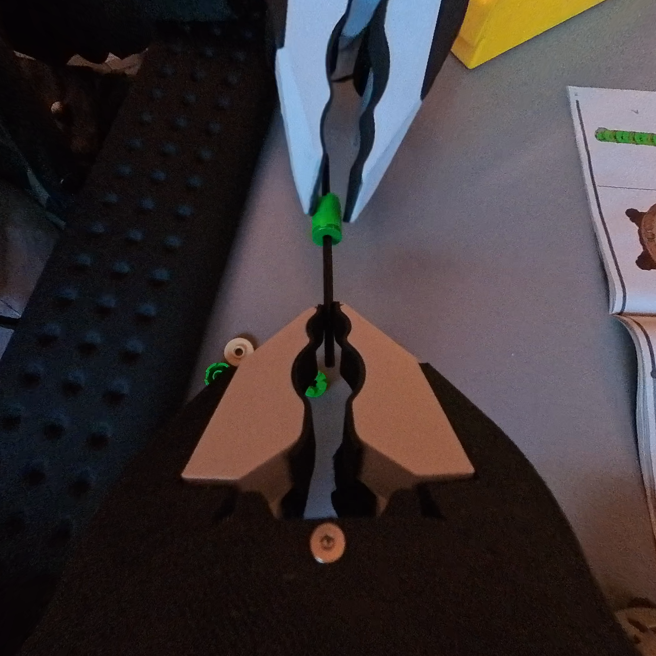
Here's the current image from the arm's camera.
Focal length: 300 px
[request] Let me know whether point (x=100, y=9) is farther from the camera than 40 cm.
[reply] no
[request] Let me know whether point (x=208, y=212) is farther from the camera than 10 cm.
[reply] yes
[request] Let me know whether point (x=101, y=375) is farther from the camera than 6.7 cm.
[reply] yes
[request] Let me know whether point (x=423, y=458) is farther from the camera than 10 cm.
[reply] no
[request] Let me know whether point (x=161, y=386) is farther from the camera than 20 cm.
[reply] no
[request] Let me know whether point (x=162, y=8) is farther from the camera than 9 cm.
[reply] yes
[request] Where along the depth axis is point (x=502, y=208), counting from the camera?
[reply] Close to 21.5 cm.
